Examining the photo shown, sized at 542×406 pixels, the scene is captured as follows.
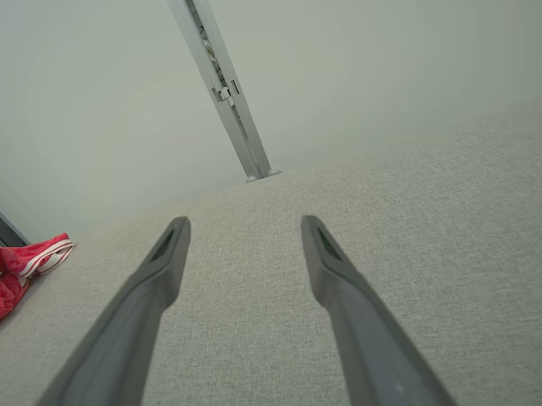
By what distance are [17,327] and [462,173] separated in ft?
2.038

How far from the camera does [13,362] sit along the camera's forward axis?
11.94 inches

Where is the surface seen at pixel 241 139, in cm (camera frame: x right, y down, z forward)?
(-8.3, -17.6, 77.0)

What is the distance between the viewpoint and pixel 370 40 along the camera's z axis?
2.074ft

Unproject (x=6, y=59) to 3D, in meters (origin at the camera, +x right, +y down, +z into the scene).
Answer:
(-0.733, -0.403, 0.660)

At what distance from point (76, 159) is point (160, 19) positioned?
0.515 metres

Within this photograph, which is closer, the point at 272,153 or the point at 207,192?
the point at 272,153

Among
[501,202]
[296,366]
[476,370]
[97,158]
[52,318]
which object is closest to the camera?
[476,370]

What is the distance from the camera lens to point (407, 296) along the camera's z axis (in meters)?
0.225

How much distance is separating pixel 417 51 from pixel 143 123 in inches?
27.54

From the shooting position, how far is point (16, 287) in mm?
425

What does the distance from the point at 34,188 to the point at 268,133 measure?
86.6 centimetres

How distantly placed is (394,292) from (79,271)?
1.523ft

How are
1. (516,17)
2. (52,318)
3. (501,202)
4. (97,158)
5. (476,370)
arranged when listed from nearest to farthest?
(476,370), (501,202), (52,318), (516,17), (97,158)

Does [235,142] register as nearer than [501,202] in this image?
No

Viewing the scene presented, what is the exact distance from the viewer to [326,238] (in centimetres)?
9.7

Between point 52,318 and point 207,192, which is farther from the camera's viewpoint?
point 207,192

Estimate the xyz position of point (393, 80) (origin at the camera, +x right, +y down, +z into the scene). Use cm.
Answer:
(28.1, -28.3, 67.7)

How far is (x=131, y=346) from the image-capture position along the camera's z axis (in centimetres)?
5.8

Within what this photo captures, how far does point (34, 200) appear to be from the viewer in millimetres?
923

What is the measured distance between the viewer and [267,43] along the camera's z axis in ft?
2.097

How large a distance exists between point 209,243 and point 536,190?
0.339m

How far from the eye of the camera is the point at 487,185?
296 millimetres
